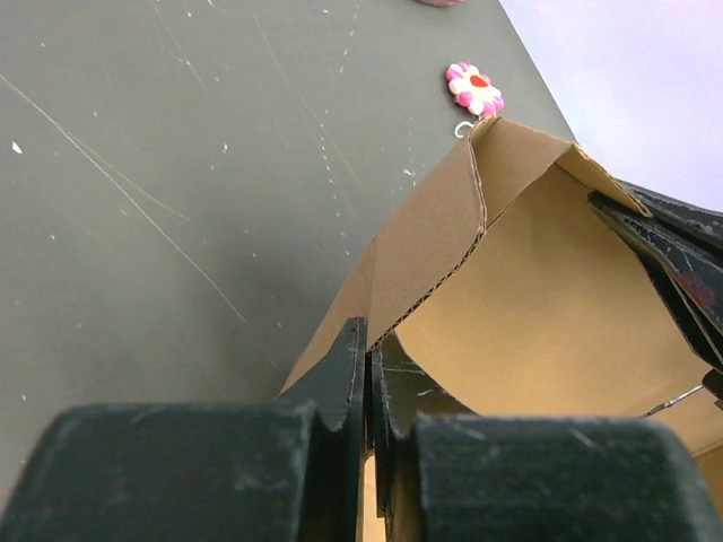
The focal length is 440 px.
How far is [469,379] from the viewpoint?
256 mm

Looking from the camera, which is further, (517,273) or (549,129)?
(549,129)

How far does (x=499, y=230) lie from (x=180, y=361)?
0.604 ft

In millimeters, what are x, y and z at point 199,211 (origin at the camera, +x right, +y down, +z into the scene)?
(-105, -37, 274)

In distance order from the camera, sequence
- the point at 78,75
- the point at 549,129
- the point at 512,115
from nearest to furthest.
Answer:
the point at 78,75 → the point at 512,115 → the point at 549,129

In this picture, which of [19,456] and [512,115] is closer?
[19,456]

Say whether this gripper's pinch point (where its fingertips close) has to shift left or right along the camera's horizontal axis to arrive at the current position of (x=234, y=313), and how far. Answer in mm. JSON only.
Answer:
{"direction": "left", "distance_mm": 82}

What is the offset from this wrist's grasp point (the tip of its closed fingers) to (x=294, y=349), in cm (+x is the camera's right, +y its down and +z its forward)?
(-4.8, 3.0, 13.3)

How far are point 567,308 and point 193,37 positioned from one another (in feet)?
1.000

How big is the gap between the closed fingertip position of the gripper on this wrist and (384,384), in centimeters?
6.0

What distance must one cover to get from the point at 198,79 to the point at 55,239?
145 mm

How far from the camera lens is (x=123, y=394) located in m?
0.224

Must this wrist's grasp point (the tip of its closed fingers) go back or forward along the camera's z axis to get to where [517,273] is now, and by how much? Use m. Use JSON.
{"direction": "forward", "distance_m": 0.080}

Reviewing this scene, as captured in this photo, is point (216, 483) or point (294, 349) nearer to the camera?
point (216, 483)

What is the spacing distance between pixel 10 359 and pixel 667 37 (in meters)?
0.689

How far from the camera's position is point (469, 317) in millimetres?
241

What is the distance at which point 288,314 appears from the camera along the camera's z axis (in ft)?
0.941

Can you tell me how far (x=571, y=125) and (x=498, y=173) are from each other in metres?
0.556

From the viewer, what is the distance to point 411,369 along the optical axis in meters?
0.099

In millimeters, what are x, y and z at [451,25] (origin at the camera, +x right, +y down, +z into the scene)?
(96, -282, 500)

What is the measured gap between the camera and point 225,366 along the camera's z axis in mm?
256

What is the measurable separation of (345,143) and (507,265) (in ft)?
0.618

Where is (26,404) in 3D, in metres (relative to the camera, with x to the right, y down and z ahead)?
(-0.158, 0.062, 0.202)

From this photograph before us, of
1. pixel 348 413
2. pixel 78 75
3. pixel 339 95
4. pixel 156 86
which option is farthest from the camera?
pixel 339 95

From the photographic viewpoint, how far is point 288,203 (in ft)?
1.023

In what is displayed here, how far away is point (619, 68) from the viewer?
1.846 ft

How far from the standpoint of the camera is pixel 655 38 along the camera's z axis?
1.727ft
